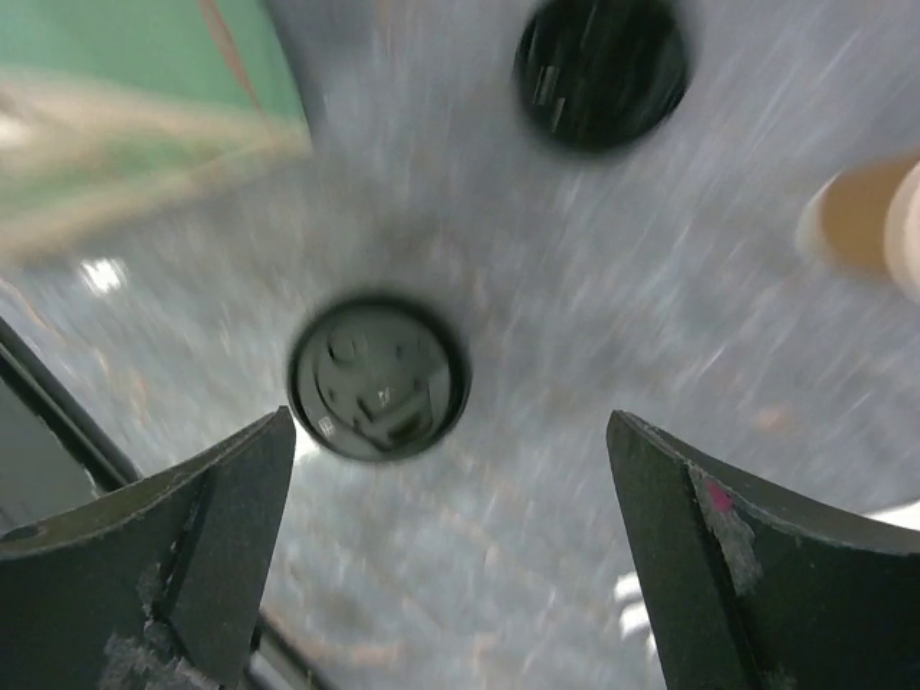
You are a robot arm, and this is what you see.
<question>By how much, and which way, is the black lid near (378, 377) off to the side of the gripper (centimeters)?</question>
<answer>left: 3.4 cm</answer>
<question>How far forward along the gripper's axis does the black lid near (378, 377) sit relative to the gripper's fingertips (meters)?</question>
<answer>0.077 m</answer>
